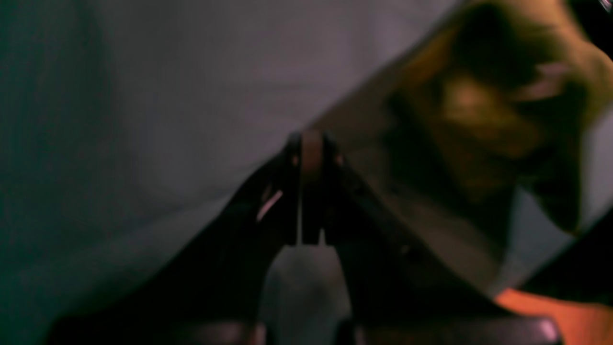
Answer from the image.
**depth of the spot at pixel (222, 26)
I need it in inches. Digits only.**
6.9

**Identify the one closer to the camera: the spot at pixel (379, 175) or the spot at pixel (597, 212).**
spot at pixel (379, 175)

**depth from camera for the spot at pixel (318, 284)
I need it in inches. Digits only.**
7.0

**Find the depth of the spot at pixel (213, 28). I need it in inches. Digits only.**
6.9

